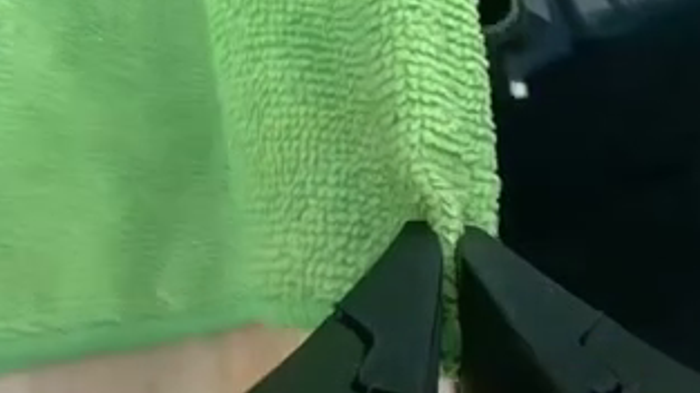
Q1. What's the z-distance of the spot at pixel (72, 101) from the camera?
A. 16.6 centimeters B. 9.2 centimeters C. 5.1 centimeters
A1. A

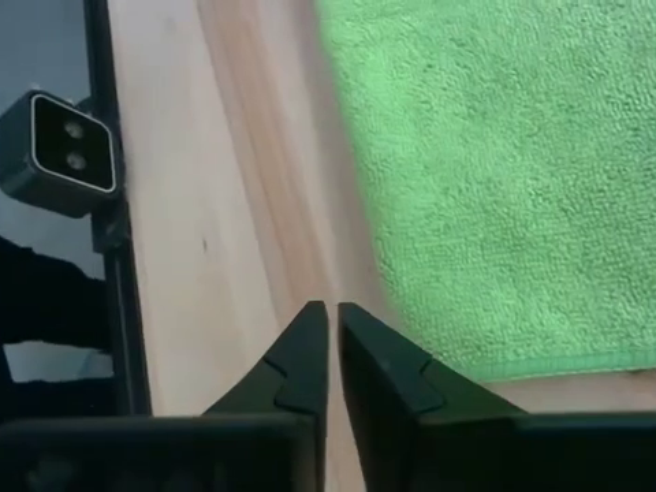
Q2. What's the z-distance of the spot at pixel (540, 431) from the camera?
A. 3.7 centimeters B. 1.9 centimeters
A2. A

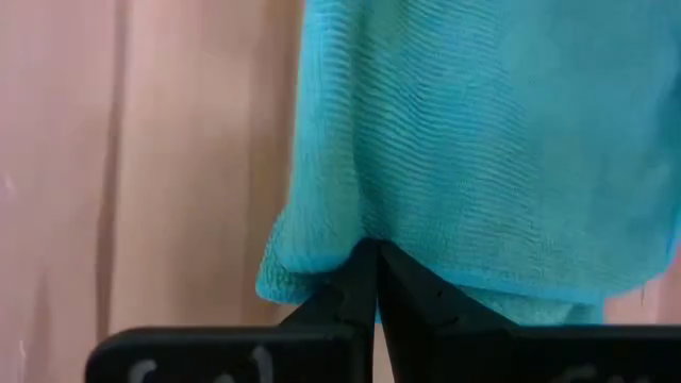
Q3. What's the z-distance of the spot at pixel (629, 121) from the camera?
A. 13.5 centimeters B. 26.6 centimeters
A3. A

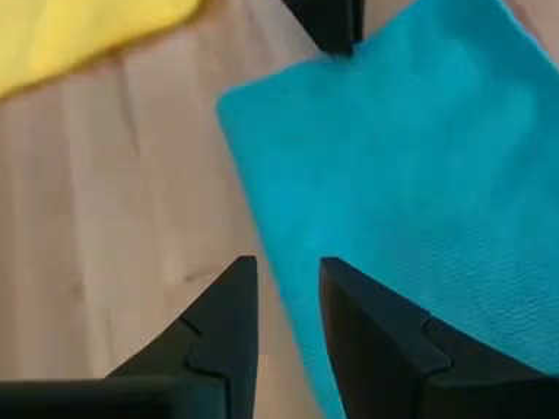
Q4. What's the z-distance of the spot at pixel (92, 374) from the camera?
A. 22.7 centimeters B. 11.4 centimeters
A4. A

